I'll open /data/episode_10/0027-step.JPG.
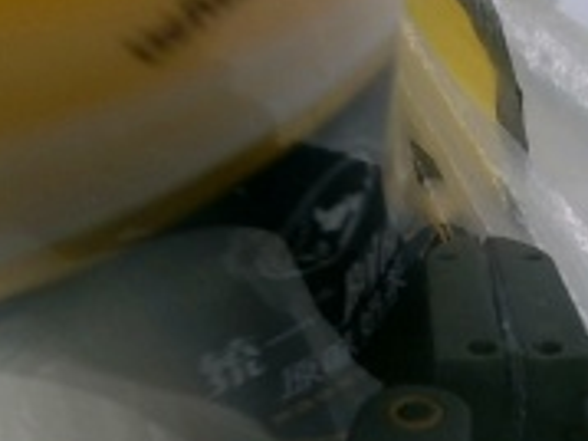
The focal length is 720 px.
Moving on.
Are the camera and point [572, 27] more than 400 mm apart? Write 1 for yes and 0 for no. 0
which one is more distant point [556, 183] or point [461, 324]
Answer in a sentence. Of the pair point [556, 183] and point [461, 324], the one farther out is point [556, 183].
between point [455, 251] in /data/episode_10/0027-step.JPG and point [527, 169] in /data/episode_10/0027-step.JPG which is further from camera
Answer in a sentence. Checking point [455, 251] in /data/episode_10/0027-step.JPG against point [527, 169] in /data/episode_10/0027-step.JPG, the farther from the camera turns out to be point [527, 169] in /data/episode_10/0027-step.JPG.
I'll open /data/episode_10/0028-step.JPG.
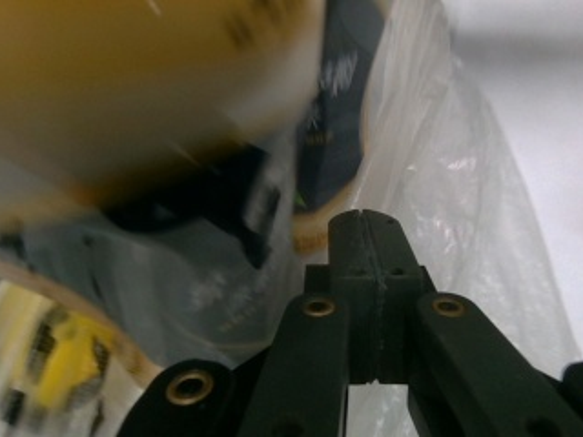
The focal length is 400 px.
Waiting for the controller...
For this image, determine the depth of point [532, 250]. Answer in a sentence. The camera is separated from point [532, 250] by 162 mm.
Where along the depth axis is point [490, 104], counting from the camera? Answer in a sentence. The camera sees point [490, 104] at a depth of 212 mm.
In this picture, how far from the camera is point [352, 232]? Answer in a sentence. From the viewpoint of this photo, point [352, 232] is 99 mm away.
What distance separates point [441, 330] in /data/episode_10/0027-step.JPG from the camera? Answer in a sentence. Seen from the camera, point [441, 330] in /data/episode_10/0027-step.JPG lies at a depth of 83 mm.
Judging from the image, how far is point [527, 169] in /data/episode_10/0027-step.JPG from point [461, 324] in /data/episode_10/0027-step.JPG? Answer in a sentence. The direct distance between point [527, 169] in /data/episode_10/0027-step.JPG and point [461, 324] in /data/episode_10/0027-step.JPG works out to 92 mm.
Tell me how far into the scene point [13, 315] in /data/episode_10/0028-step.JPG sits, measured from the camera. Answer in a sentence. The image puts point [13, 315] in /data/episode_10/0028-step.JPG at a depth of 152 mm.
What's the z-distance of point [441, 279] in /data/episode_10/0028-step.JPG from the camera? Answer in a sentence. Point [441, 279] in /data/episode_10/0028-step.JPG is at a depth of 157 mm.
